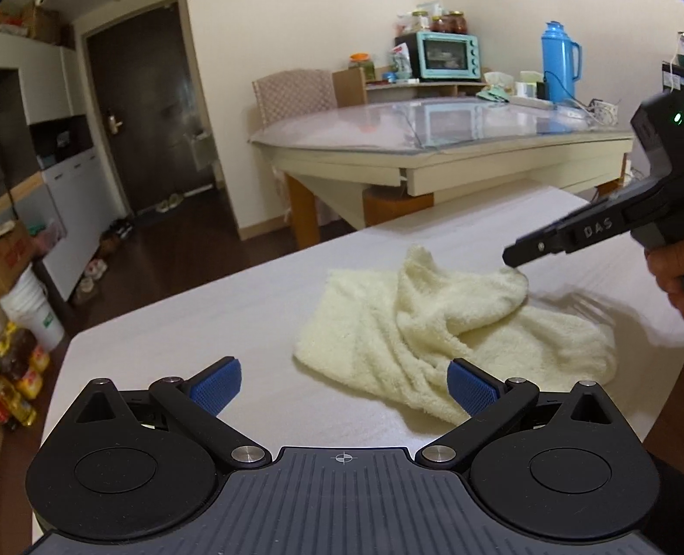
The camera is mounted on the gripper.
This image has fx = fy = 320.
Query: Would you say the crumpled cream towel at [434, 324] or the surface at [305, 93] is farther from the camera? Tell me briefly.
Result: Probably the surface at [305, 93].
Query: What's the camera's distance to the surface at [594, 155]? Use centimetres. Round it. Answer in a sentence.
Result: I'd estimate 60 cm.
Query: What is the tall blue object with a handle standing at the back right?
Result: It looks like a blue thermos jug.
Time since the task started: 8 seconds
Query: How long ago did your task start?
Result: The task started 8 seconds ago.
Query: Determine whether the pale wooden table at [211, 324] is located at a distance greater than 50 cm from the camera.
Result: No
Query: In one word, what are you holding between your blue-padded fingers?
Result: Nothing
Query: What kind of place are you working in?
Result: I'm in a room of a home, with a front door and shoes in the background.
